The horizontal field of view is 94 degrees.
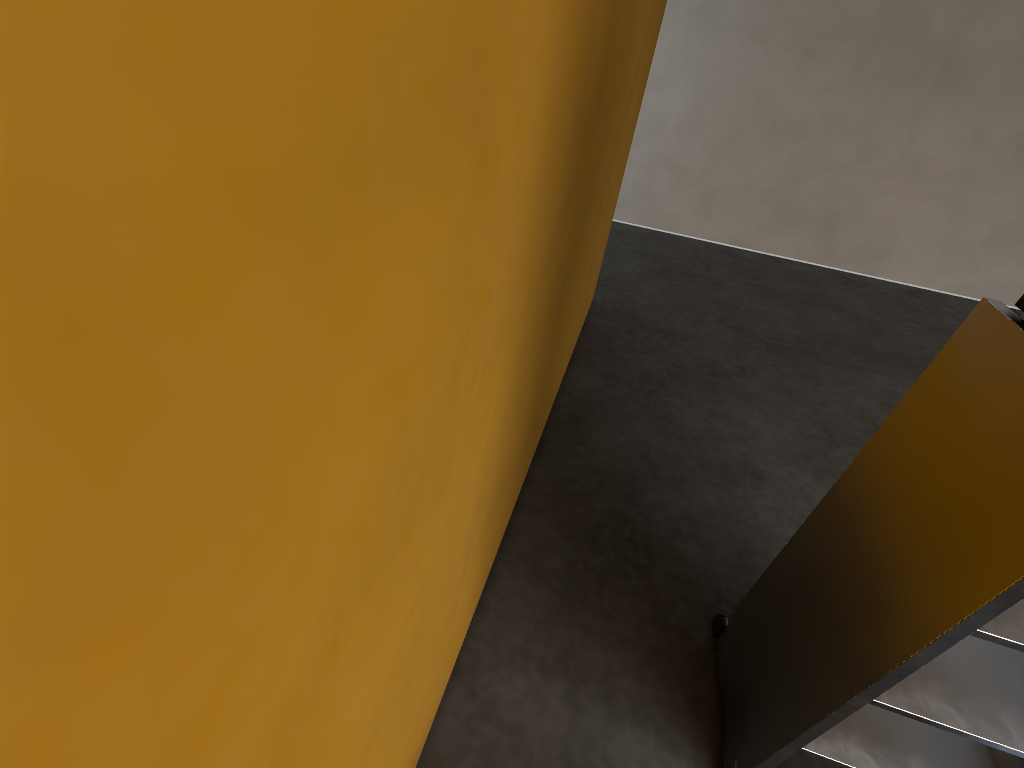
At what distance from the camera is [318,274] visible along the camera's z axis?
27.3 cm

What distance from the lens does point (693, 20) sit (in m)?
3.951

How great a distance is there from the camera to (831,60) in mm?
3843

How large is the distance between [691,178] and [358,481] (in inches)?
197.71

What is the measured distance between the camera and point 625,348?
9.791ft

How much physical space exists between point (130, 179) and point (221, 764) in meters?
0.362

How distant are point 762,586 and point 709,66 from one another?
4.371 metres

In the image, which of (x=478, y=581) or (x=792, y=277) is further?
(x=792, y=277)

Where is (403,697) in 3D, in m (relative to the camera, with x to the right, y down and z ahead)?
(-0.189, 0.545, 0.833)

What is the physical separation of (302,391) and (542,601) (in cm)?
153.1

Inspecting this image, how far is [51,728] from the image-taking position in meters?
0.188

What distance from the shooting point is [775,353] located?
316.8 centimetres

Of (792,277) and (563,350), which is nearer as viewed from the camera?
(563,350)

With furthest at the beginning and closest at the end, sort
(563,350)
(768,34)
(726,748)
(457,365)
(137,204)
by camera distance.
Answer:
(768,34) > (563,350) > (726,748) > (457,365) > (137,204)

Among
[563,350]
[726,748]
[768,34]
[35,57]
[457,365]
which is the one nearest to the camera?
[35,57]

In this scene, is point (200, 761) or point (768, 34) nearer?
point (200, 761)

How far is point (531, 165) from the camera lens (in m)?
0.677

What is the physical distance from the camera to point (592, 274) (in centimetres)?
266.9

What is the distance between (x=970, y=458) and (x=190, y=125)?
1083 mm

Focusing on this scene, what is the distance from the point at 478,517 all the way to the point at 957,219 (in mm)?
5313

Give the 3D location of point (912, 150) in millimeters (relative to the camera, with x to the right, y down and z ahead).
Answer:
(3350, -1953, 4007)

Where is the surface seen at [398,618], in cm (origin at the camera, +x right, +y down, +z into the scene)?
(-15.5, 32.0, 65.4)

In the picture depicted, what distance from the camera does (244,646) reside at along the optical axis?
305 mm
